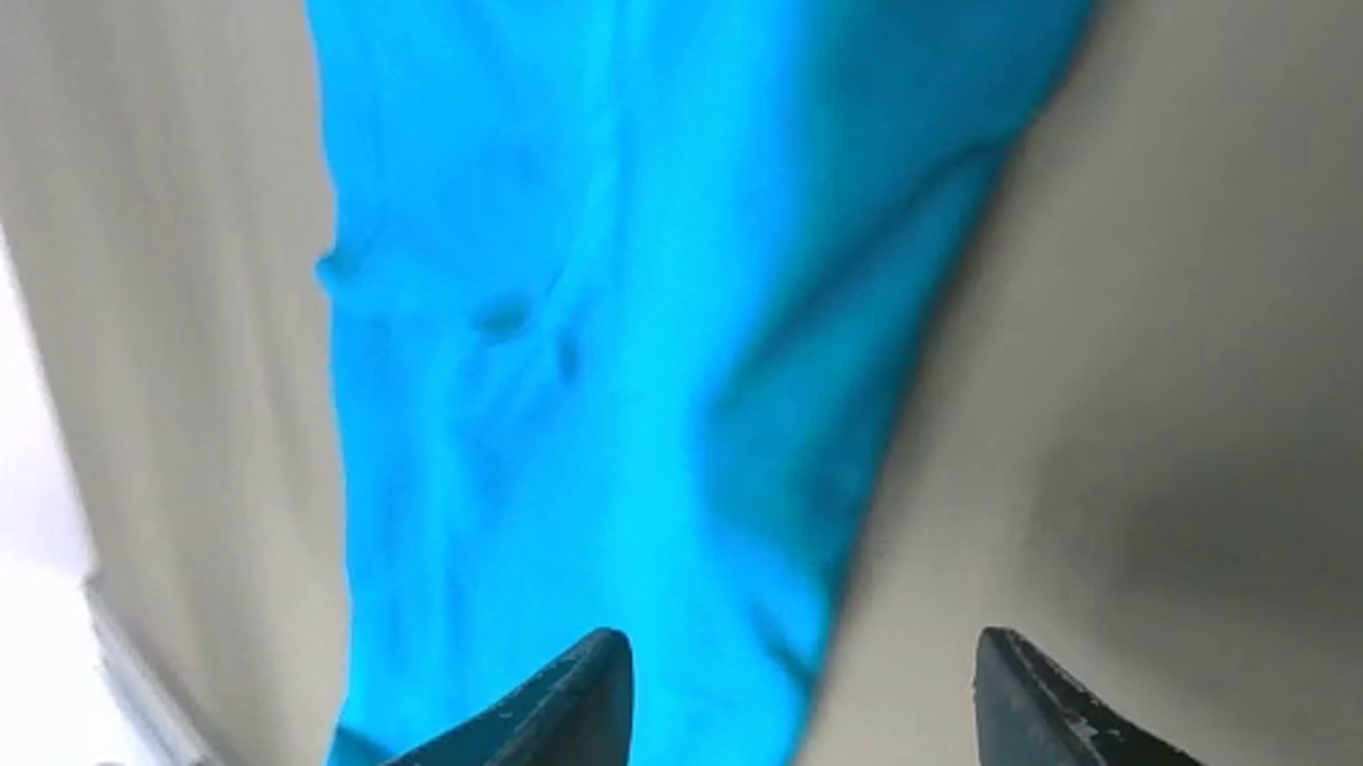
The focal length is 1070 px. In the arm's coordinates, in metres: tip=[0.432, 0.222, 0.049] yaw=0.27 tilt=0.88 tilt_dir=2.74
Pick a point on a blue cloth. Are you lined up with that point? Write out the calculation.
Blue cloth: pixel (680, 107)
Spot straight below the gripper: (937, 582)
Error right in the image ~ -0.033 m
Error up in the image ~ 0.070 m
Image right, in the arm's axes = (cos(yaw), sin(yaw)) = (cos(0.27), sin(0.27)) = (0.964, 0.267)
Image up, in the arm's axes = (-sin(yaw), cos(yaw)) = (-0.267, 0.964)
Move = error right * image right + error up * image up = -0.033 * (0.964, 0.267) + 0.070 * (-0.267, 0.964) = (-0.051, 0.059) m
New position = tip + move = (0.432, 0.222) + (-0.051, 0.059) = (0.381, 0.281) m
Length of the move = sqrt((-0.051)**2 + 0.059**2) = 0.078 m
Lined up (within 0.02 m)? 0.078 >= 0.02, so no
